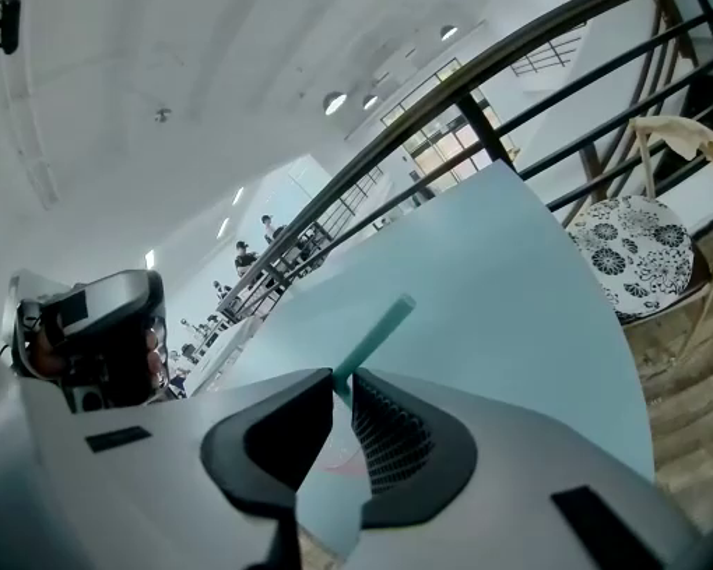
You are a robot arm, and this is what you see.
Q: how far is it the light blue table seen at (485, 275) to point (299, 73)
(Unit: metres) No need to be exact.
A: 5.31 metres.
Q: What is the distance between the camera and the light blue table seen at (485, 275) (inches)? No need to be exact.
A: 12 inches.
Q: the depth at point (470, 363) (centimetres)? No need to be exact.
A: 24 centimetres.
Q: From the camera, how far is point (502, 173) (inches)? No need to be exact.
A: 17 inches.
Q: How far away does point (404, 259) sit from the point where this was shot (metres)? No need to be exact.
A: 0.53 metres.
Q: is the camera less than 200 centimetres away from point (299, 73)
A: No.
